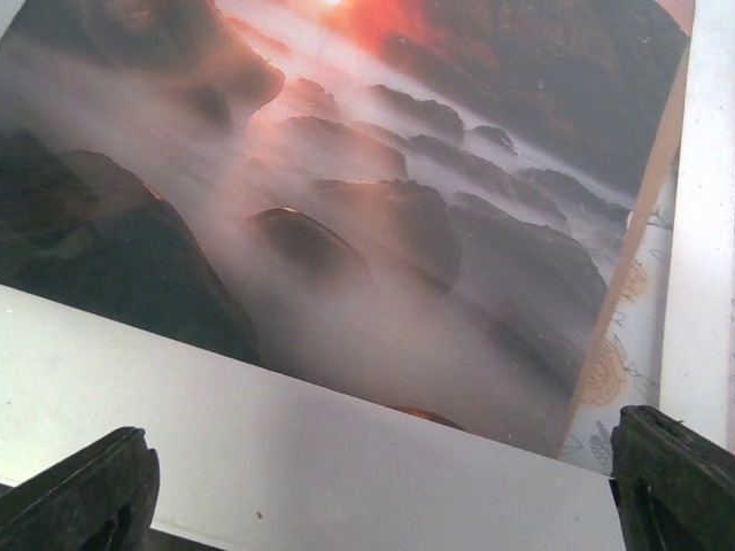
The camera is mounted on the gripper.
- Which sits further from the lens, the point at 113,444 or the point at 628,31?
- The point at 628,31
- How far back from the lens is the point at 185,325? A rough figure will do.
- About 15cm
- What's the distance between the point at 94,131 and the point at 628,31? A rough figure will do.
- About 23cm
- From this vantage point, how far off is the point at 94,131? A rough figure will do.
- About 16cm
